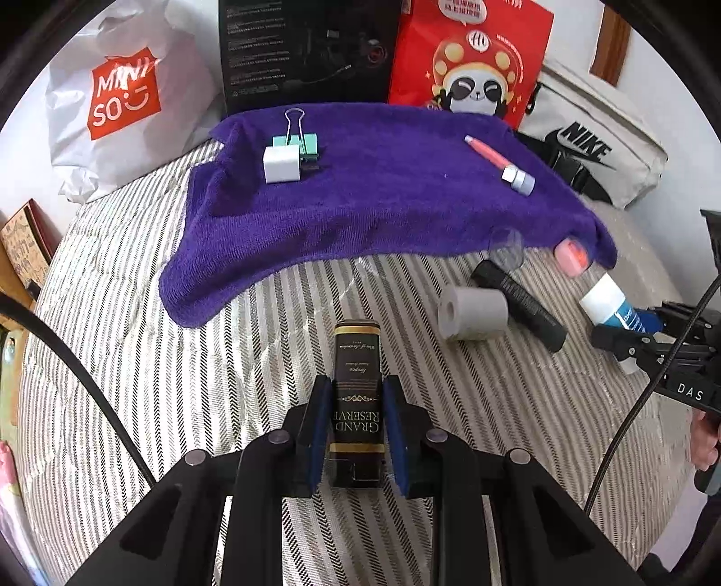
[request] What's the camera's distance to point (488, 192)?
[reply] 0.227 m.
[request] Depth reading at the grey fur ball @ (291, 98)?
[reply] Grey fur ball not visible.
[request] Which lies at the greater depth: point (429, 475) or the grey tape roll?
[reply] The grey tape roll.
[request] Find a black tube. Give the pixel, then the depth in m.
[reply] (518, 302), 0.155 m
